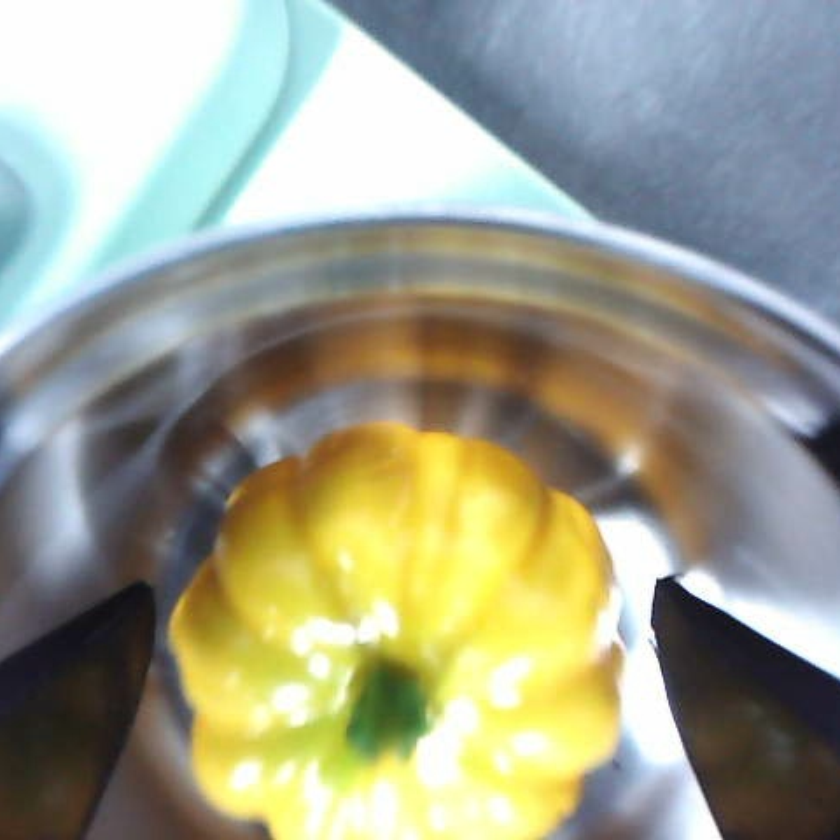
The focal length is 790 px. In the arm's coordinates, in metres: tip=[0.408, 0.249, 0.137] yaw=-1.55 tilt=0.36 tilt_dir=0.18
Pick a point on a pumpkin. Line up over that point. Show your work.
Pumpkin: pixel (399, 639)
Spot straight below the gripper: (408, 606)
Error right in the image ≈ -0.001 m
Error up in the image ≈ -0.002 m
Image right, in the arm's axes = (cos(yaw), sin(yaw)) = (cos(-1.55), sin(-1.55)) = (0.021, -1.000)
Image up, in the arm's axes = (-sin(yaw), cos(yaw)) = (1.000, 0.021)
Move = error right × image right + error up × image up = -0.001 × (0.021, -1.000) + (-0.002) × (1.000, 0.021) = (-0.002, 0.001) m
New position = tip + move = (0.408, 0.249) + (-0.002, 0.001) = (0.406, 0.250) m
Length of the move = √((-0.002)² + 0.001²) = 0.002 m
Lined up to begin with (within 0.02 m)? 0.002 < 0.02, so yes
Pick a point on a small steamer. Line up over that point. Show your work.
Small steamer: pixel (406, 279)
Spot straight below the gripper: (408, 606)
Error right in the image ≈ 0.001 m
Error up in the image ≈ 0.046 m
Image right, in the arm's axes = (cos(yaw), sin(yaw)) = (cos(-1.55), sin(-1.55)) = (0.021, -1.000)
Image up, in the arm's axes = (-sin(yaw), cos(yaw)) = (1.000, 0.021)
Move = error right × image right + error up × image up = 0.001 × (0.021, -1.000) + 0.046 × (1.000, 0.021) = (0.046, 0.000) m
New position = tip + move = (0.408, 0.249) + (0.046, 0.000) = (0.454, 0.249) m
Length of the move = √(0.046² + 0.000²) = 0.046 m
Lined up to begin with (within 0.02 m)? 0.046 ≥ 0.02, so no
